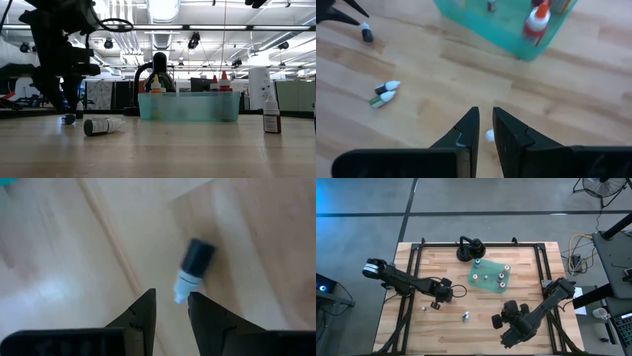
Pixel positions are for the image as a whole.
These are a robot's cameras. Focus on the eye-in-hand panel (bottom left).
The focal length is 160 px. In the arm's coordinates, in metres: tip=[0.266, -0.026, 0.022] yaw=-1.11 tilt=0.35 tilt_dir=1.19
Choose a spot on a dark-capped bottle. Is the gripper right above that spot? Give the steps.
Dark-capped bottle: pixel (194, 269)
Spot straight below the gripper: (176, 292)
Gap right in the picture ≈ 0.013 m
Gap up in the picture ≈ 0.019 m
Picture right, in the arm's axes = (cos(yaw), sin(yaw)) = (cos(-1.11), sin(-1.11)) = (0.445, -0.896)
Picture up, in the arm's axes = (-sin(yaw), cos(yaw)) = (0.896, 0.445)
Move = gap right × picture right + gap up × picture up = 0.013 × (0.445, -0.896) + 0.019 × (0.896, 0.445) = (0.023, -0.003) m
Target = tip + move = (0.266, -0.026) + (0.023, -0.003) = (0.289, -0.029) m
Distance to move = √(0.023² + (-0.003)²) = 0.023 m
Lined up (within 0.02 m)? 0.023 ≥ 0.02, so no
